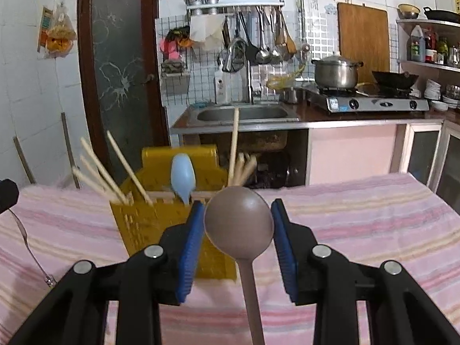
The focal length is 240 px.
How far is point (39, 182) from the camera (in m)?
1.221
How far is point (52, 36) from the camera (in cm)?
121.9
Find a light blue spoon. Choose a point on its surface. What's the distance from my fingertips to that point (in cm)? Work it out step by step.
Where the fingertips would meet: at (238, 209), depth ≈ 12.9 cm
Light blue spoon: at (183, 176), depth ≈ 30.9 cm
Forward = object depth − fingertip depth = 30.9 − 12.9 = 18.0 cm
Right of the fingertips ≈ -6.9 cm
Down from the fingertips ≈ 0.7 cm
Straight-line distance = √(forward² + right² + down²) = √(18.0² + (-6.9)² + 0.7²) = 19.3 cm
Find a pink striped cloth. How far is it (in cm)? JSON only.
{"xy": [374, 220], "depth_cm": 36.8}
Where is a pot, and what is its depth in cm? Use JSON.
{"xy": [334, 71], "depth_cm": 113.6}
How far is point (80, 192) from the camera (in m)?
0.504
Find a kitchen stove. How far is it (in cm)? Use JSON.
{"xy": [367, 97], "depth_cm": 109.2}
